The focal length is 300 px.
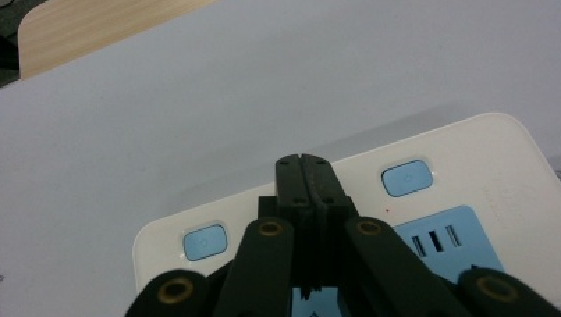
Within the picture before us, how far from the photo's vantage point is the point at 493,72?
0.156 m

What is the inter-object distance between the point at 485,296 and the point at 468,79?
5.39 inches

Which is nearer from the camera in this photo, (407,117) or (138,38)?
(407,117)

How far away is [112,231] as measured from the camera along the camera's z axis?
15.9 cm

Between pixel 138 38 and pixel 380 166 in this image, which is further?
pixel 138 38

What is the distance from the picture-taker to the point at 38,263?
0.159 m

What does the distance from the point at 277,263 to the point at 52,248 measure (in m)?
0.162

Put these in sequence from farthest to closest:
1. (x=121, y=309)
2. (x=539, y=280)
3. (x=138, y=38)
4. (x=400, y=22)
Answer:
(x=138, y=38)
(x=400, y=22)
(x=121, y=309)
(x=539, y=280)

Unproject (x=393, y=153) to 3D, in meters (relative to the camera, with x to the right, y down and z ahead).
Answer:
(0.045, -0.002, 0.121)

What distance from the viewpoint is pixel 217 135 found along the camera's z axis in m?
0.168

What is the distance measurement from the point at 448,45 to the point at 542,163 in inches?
3.22

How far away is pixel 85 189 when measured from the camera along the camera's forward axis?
0.168 m

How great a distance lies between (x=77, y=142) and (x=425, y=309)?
0.198 metres

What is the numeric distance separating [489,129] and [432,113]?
3.7 cm

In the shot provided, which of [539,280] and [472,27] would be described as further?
[472,27]

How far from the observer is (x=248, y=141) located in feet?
0.538

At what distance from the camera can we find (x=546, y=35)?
0.519ft

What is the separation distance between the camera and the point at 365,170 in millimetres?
121

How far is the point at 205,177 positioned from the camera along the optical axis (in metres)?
0.161

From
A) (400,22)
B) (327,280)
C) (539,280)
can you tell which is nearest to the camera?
(327,280)

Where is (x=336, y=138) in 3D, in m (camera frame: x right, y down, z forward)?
(0.029, -0.010, 0.157)

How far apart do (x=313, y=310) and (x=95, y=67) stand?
19.7 centimetres

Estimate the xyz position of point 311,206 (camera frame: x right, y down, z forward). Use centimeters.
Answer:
(0.8, 1.3, 8.0)
